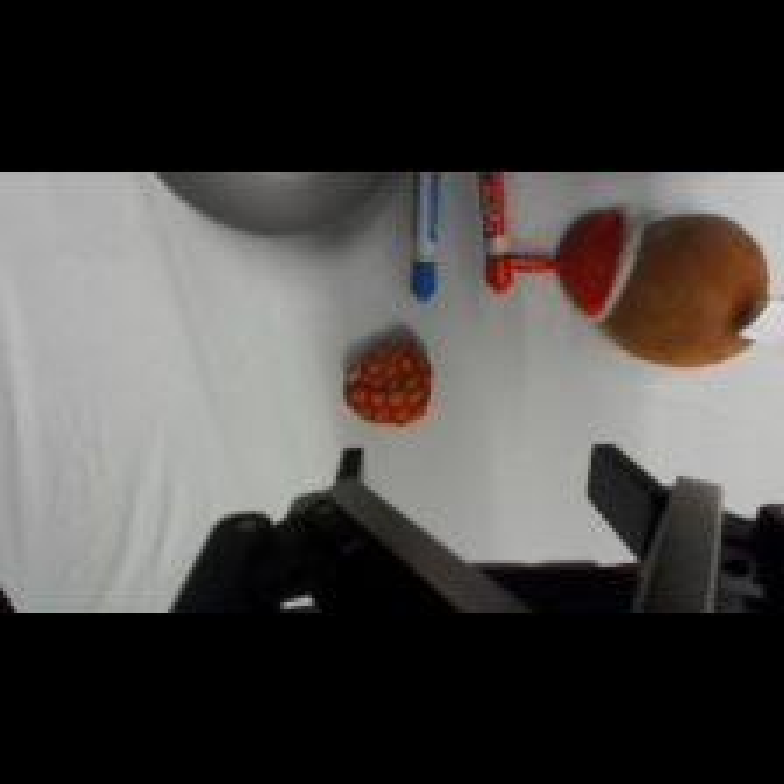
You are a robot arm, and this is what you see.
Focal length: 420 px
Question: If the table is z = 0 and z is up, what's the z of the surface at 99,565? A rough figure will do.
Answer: 0 in

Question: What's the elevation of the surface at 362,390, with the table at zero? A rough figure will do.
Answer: 2 in

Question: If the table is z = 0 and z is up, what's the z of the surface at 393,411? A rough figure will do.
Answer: 2 in

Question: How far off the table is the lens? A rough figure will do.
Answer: 14 in

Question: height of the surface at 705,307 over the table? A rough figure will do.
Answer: 3 in

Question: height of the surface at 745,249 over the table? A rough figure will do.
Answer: 3 in

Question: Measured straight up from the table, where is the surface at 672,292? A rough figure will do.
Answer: 3 in

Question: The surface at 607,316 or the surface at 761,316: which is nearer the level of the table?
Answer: The surface at 607,316

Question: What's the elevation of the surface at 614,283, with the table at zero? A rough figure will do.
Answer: 2 in

